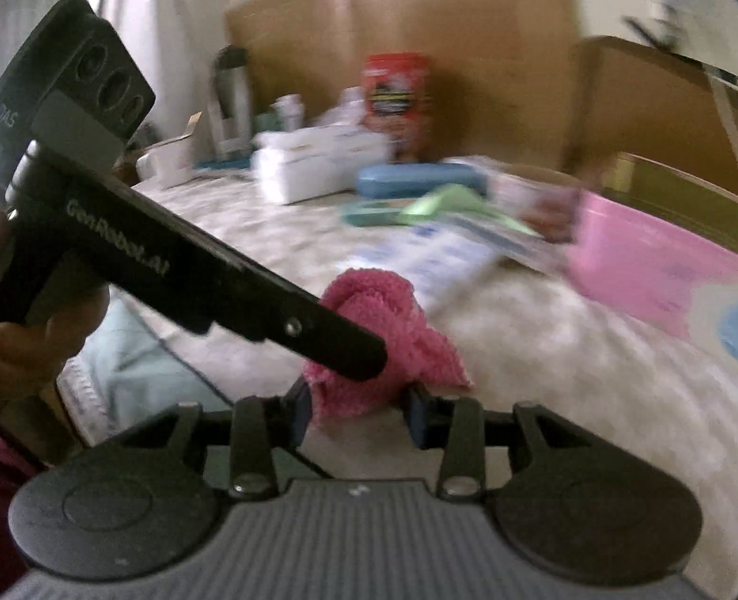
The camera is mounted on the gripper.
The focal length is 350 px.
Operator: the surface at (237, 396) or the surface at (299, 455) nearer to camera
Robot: The surface at (299, 455)
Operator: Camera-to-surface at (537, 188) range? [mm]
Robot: 248 mm
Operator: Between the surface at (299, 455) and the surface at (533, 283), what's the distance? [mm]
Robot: 178 mm
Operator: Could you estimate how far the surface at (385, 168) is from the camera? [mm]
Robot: 352 mm
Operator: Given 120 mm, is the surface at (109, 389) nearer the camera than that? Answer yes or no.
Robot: No
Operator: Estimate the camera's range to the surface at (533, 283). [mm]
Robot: 214 mm
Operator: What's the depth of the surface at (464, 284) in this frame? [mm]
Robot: 219 mm
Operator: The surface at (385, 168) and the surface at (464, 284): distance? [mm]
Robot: 191 mm
